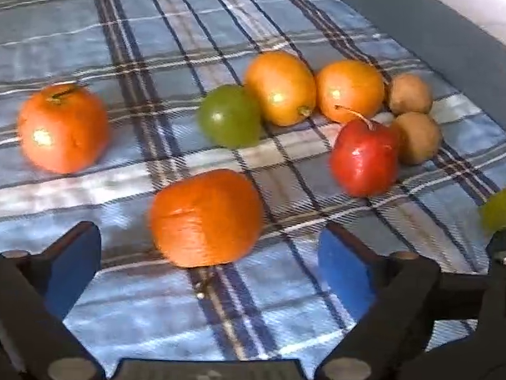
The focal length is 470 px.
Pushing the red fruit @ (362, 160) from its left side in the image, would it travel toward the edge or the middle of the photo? the edge
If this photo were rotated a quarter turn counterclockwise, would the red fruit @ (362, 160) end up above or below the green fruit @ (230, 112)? above
